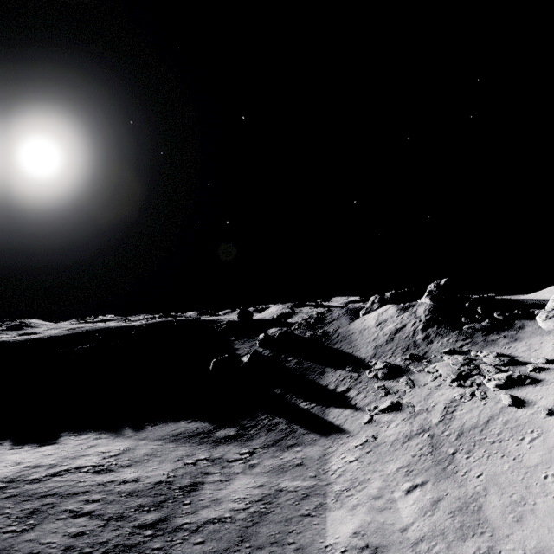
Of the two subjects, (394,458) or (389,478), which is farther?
(394,458)

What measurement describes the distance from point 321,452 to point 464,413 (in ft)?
33.3

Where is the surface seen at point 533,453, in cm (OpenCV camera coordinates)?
(1309, 898, 1412)

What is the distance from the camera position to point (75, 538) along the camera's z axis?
12492 millimetres

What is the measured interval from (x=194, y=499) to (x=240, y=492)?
2.56 metres

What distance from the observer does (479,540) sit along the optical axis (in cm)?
1103

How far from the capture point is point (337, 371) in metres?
30.6

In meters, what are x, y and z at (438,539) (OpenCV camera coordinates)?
(6.74, 10.97, 11.56)

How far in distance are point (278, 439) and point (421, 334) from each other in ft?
63.8

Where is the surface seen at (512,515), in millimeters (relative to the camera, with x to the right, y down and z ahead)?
(9830, 9975, 11586)

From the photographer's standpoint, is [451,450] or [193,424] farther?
[193,424]

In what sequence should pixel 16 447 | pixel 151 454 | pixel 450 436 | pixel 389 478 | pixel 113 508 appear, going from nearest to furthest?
pixel 113 508
pixel 389 478
pixel 450 436
pixel 151 454
pixel 16 447

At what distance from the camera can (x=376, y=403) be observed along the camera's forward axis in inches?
923

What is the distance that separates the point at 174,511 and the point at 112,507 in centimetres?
333

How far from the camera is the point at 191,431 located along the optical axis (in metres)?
24.2

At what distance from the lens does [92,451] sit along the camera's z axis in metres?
20.8

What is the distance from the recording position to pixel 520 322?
27.0 metres

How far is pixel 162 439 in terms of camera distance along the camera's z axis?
23031 mm

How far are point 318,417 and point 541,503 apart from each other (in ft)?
48.5

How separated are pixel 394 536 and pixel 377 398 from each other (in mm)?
12366

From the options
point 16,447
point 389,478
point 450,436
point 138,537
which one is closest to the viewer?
point 138,537

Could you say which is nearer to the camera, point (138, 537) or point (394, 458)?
point (138, 537)

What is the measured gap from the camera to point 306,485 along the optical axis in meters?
16.7
